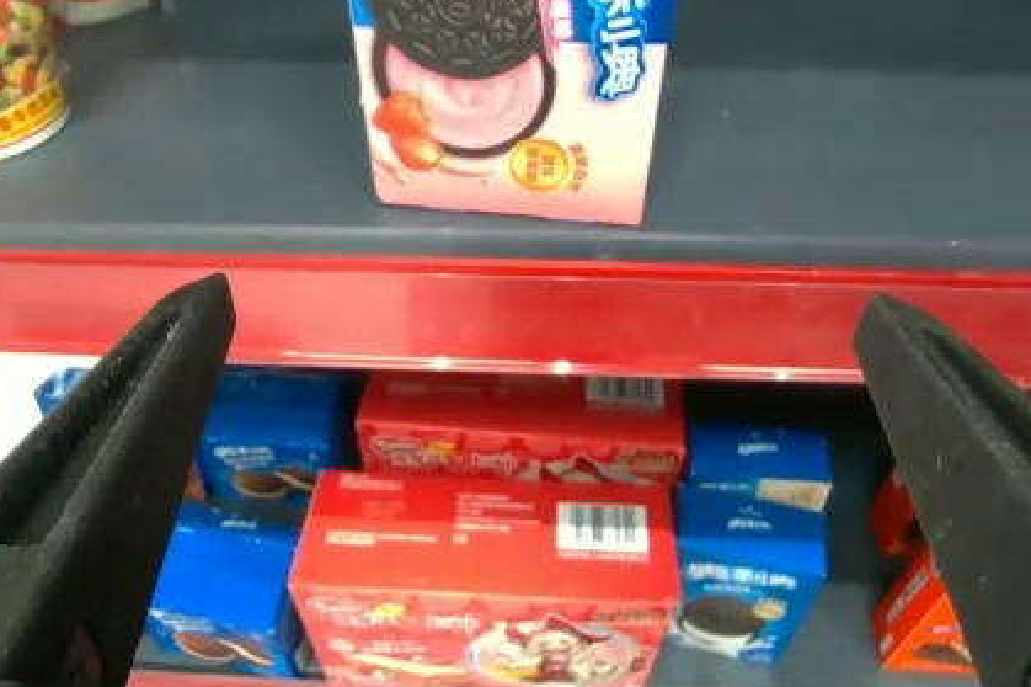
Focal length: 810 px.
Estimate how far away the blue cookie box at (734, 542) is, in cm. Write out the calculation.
True size ≈ 9.0 cm
Opposite edges: (680, 539), (825, 548)
Apparent size = √((825 - 680)² + (548 - 539)²) = 145 px
Depth = focal length × true size / apparent size = 810 × 9.0 / 145 = 50.3 cm
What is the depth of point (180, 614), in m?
0.537
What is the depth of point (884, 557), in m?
0.619
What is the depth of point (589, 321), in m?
0.255
